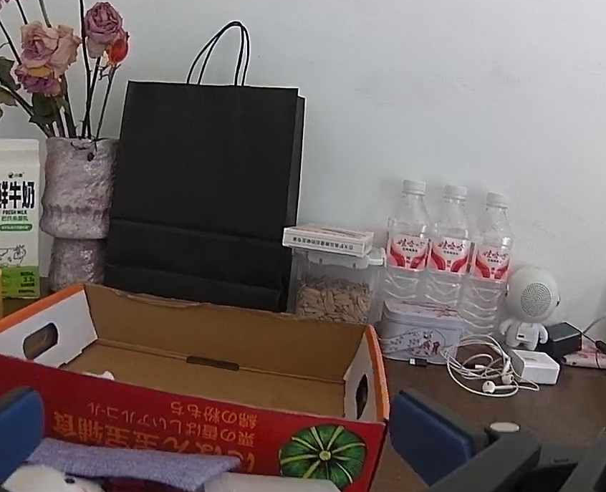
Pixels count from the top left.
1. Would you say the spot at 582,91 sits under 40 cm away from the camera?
Nope.
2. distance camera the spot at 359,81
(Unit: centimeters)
Roughly 77.4 cm.
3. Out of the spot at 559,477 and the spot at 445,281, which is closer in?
The spot at 559,477.
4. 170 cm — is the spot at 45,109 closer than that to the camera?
Yep.
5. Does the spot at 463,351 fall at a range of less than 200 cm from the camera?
Yep.
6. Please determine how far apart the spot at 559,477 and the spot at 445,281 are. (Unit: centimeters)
Roughly 68.4 cm.
